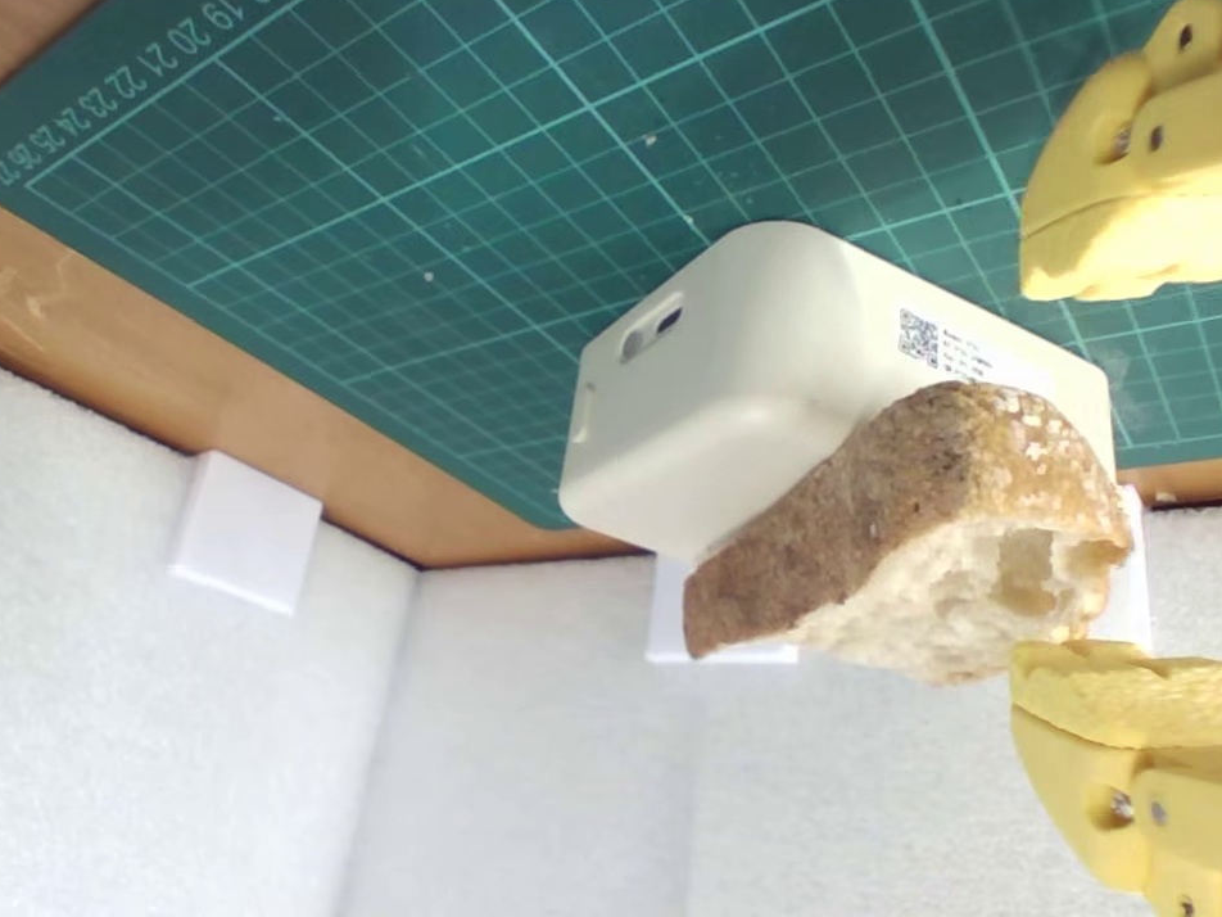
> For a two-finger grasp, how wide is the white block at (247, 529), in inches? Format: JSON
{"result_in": 3.0}
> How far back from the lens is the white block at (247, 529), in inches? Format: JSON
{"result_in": 20.3}
